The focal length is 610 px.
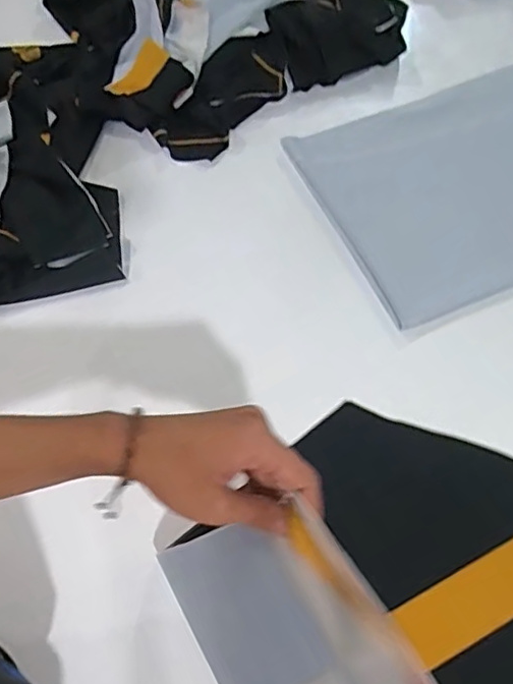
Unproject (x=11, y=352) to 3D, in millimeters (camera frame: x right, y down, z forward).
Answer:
(-263, 12, 641)

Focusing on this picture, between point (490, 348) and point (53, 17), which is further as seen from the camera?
point (53, 17)

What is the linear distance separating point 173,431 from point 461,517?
0.349 m

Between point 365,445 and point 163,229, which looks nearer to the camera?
point 365,445

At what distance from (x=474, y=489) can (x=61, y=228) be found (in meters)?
0.520

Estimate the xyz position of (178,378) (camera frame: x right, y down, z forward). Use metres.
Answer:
(-0.084, 0.040, 0.653)

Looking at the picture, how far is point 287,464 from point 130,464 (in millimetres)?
96

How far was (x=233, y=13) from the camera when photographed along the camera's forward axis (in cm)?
78.7

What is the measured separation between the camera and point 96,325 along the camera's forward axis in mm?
668

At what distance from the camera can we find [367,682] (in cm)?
36.0

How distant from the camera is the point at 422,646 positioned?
53.3cm

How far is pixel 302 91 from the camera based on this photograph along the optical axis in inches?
32.82

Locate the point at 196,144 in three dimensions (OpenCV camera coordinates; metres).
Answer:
(-0.076, -0.244, 0.784)

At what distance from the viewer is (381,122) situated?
2.680 feet

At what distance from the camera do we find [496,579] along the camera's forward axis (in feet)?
1.869

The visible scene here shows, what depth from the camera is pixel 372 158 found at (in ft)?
2.577

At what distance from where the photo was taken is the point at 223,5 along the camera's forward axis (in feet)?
2.566

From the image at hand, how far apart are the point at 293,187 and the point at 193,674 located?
1.788ft

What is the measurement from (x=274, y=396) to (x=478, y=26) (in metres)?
0.630

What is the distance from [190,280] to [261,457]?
35.9cm

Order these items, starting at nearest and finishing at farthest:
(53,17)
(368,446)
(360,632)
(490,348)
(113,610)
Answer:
(360,632) < (113,610) < (368,446) < (490,348) < (53,17)

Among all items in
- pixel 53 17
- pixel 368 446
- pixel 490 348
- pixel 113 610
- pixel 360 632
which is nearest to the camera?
pixel 360 632

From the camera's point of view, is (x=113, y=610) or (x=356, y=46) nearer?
(x=113, y=610)
